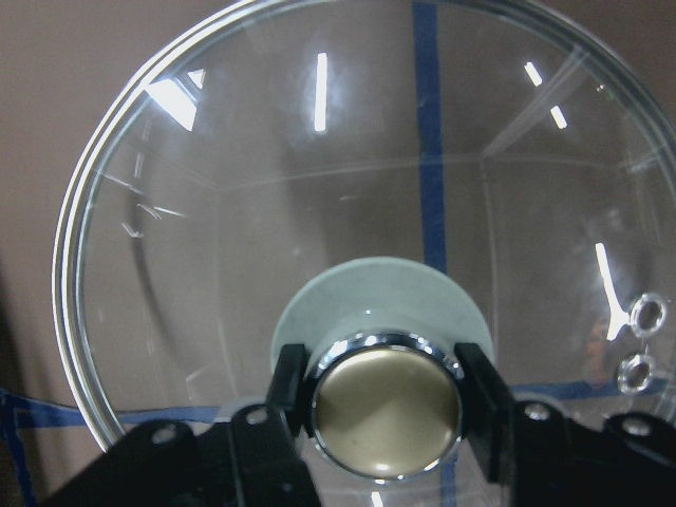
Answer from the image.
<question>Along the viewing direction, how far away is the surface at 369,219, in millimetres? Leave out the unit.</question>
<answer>211</answer>
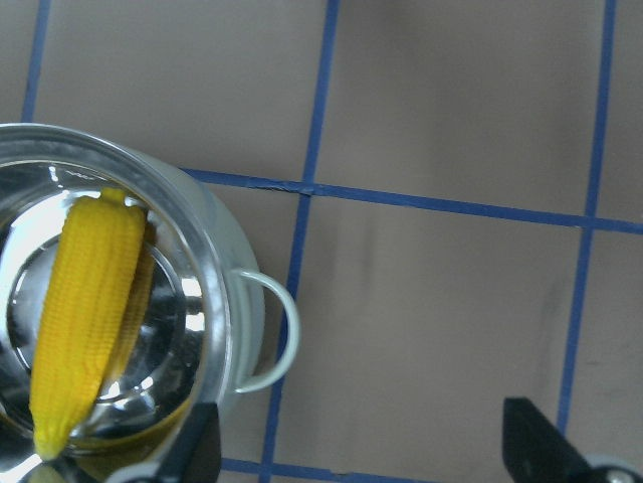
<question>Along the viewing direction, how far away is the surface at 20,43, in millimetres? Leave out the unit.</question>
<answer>391</answer>
